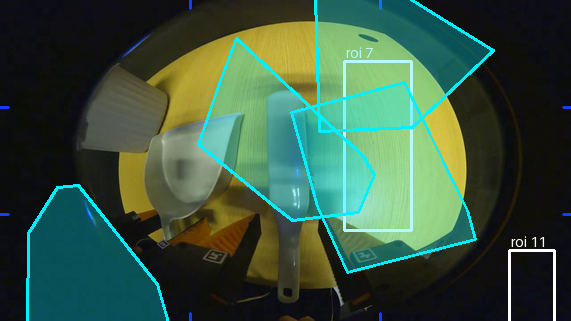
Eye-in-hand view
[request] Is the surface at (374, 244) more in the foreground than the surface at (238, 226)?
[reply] yes
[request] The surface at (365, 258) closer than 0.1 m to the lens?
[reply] yes
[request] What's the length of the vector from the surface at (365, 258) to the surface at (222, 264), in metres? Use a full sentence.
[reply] Between the surface at (365, 258) and the surface at (222, 264), the distance is 0.074 m.
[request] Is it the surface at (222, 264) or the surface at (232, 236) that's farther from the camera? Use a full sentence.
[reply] Of the pair the surface at (222, 264) and the surface at (232, 236), the one farther out is the surface at (232, 236).
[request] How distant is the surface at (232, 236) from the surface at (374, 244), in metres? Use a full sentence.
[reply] The surface at (232, 236) lies at a distance from the surface at (374, 244) of about 0.097 m.
